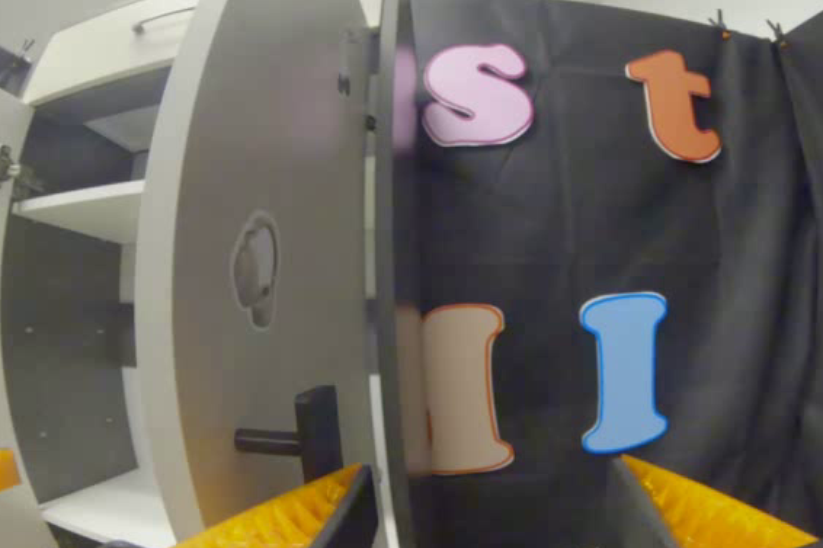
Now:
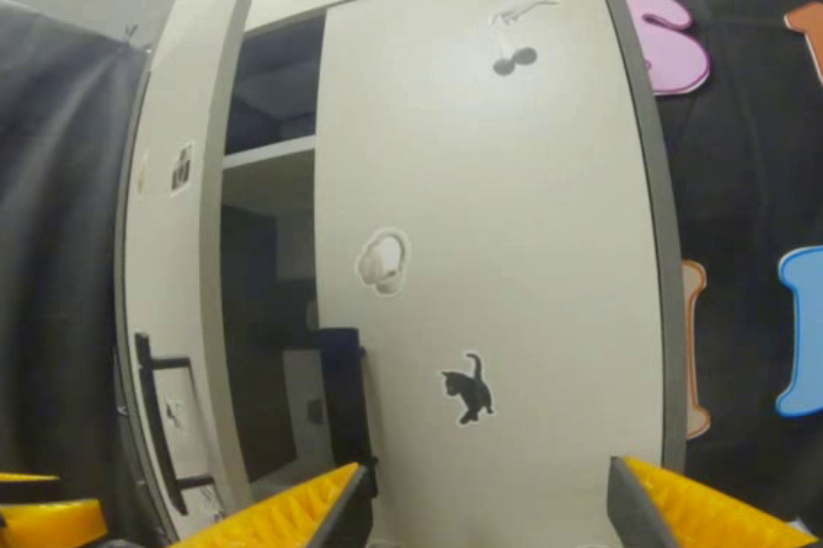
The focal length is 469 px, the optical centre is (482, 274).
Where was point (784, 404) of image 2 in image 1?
[591, 442]
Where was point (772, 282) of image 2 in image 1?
[574, 327]
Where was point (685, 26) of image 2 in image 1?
[518, 76]
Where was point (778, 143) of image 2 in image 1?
[592, 191]
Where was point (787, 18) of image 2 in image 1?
[629, 67]
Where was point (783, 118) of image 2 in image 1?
[601, 167]
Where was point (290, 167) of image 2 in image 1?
[113, 207]
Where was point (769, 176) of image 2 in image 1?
[578, 224]
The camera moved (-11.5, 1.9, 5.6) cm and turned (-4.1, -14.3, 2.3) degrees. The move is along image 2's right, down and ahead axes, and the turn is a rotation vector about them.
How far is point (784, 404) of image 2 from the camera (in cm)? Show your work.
Same point in image 1: (591, 442)
Lens distortion: too large to triangulate
Depth ≈ 60.3 cm
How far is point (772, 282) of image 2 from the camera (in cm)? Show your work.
Same point in image 1: (574, 327)
Lens distortion: too large to triangulate
Depth ≈ 61.0 cm
